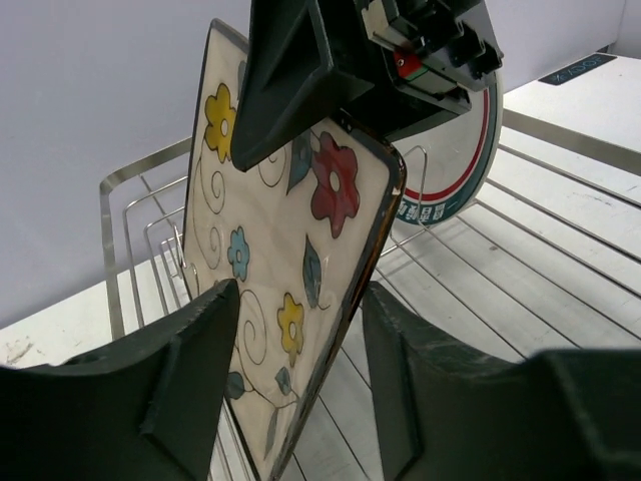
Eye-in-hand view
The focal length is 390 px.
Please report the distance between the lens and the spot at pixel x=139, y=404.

~6.5 cm

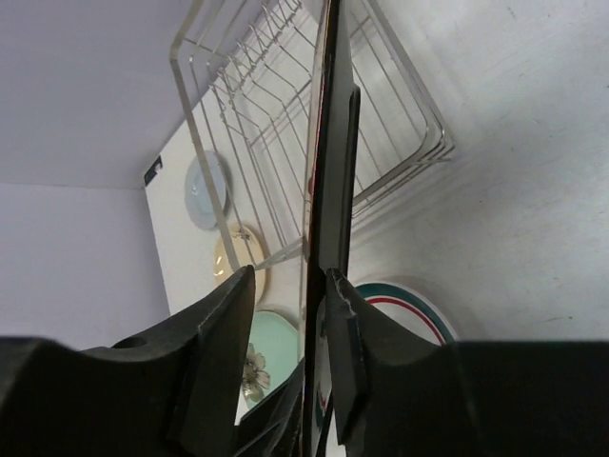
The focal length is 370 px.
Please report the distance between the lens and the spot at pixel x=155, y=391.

~5.2 cm

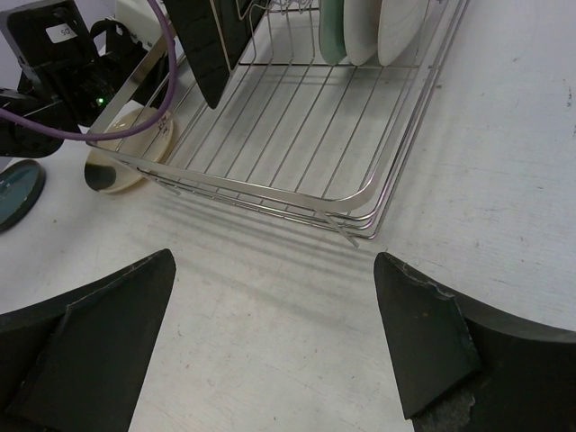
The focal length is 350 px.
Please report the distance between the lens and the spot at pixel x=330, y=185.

~35.3 cm

